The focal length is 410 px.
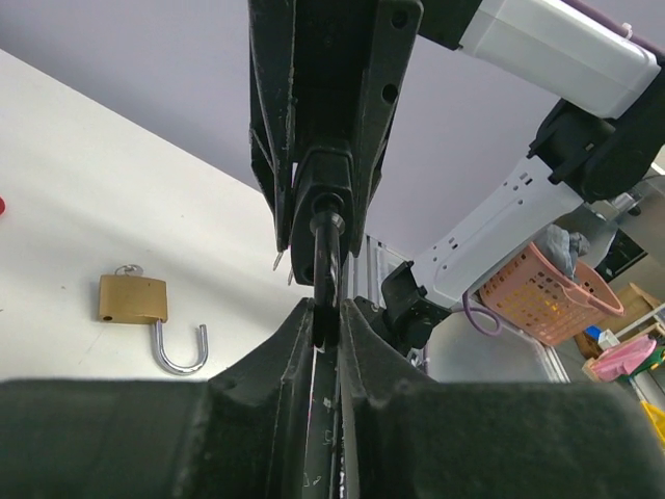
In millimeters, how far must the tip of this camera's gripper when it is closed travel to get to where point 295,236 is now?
44

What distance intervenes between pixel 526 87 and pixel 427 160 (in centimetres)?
20.1

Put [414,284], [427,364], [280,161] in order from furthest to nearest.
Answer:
[427,364] → [414,284] → [280,161]

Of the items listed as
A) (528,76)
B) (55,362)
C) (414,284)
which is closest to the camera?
(528,76)

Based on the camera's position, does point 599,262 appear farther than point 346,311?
Yes

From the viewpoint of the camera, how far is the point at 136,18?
64.2 centimetres

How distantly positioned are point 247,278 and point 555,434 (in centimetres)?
55.3

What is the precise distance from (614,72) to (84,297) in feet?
1.74

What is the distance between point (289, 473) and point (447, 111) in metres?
0.73

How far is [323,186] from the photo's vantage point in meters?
0.17

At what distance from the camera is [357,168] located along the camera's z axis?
200 mm

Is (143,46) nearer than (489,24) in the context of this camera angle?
No

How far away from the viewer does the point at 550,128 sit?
415 mm

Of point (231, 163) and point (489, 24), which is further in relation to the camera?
point (231, 163)

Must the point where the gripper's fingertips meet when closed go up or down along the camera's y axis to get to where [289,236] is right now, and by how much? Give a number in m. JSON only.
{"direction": "up", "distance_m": 0.027}

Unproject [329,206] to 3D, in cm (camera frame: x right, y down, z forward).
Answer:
(-0.2, -2.0, 17.2)

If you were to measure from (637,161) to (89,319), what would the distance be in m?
0.55

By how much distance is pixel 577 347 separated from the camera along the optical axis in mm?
3647

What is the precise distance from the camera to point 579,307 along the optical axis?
2.883ft

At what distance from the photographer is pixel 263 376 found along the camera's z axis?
3.07 inches

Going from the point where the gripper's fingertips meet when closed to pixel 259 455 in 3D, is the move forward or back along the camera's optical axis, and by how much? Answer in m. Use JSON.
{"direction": "back", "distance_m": 0.095}

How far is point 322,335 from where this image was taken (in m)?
0.13

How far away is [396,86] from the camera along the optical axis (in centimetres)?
19.9

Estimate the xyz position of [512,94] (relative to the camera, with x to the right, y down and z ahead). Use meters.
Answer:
(0.304, -0.273, 0.683)

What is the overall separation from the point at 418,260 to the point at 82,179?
45.1cm

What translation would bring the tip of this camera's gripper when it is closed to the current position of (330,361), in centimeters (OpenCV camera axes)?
(-0.2, 12.9, 41.1)

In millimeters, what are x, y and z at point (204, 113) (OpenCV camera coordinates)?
(-235, -254, 725)
